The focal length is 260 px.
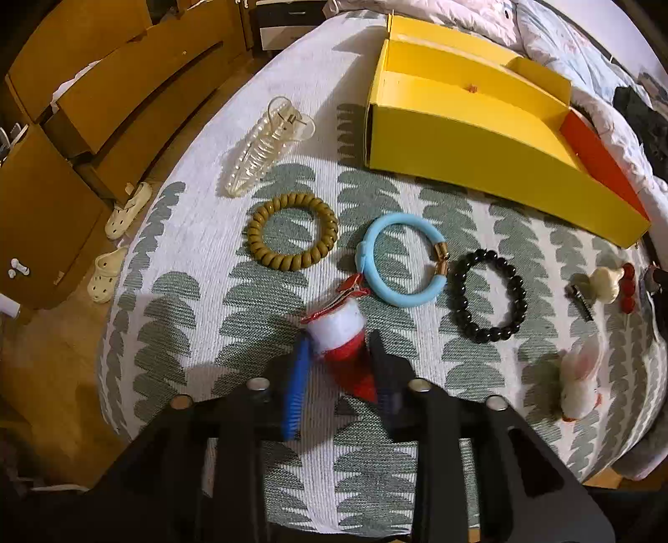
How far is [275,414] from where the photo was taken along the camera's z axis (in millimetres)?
65

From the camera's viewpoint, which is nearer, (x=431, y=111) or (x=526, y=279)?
(x=526, y=279)

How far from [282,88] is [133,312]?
0.283 m

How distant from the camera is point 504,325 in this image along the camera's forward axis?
147mm

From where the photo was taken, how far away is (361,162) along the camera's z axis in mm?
188

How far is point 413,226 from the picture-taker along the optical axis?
17.0 centimetres

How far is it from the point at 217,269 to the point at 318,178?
9.5cm

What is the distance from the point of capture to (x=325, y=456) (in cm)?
10.6

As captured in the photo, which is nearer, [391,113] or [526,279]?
[391,113]

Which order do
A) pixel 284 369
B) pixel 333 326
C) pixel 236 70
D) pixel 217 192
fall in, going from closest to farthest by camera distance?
pixel 284 369
pixel 333 326
pixel 217 192
pixel 236 70

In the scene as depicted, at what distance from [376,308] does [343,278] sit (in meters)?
0.026

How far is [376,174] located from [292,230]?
0.078 meters

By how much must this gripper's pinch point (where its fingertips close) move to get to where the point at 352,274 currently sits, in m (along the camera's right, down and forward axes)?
(0.010, -0.033, 0.022)

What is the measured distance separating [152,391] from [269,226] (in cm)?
12.9

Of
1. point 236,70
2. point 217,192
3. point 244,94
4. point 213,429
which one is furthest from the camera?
point 236,70

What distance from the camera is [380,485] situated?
0.334ft

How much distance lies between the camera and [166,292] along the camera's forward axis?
0.458 ft

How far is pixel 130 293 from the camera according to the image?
5.79 inches

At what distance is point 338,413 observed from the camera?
114 millimetres

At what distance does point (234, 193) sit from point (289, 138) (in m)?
0.058

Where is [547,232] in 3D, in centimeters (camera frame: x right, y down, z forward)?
(18.8, -3.5, 17.1)

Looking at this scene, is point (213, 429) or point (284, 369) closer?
point (213, 429)

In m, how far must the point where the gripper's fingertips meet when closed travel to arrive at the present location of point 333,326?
0.027

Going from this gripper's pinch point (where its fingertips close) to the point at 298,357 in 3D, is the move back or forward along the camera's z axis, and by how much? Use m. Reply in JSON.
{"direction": "back", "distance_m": 0.036}

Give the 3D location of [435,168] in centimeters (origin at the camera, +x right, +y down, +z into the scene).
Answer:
(7.3, -7.5, 16.7)

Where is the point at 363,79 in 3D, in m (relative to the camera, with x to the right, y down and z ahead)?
(0.034, -0.232, 0.247)

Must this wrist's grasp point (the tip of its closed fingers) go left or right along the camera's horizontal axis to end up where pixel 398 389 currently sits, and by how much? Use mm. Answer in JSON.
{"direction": "right", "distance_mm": 20}
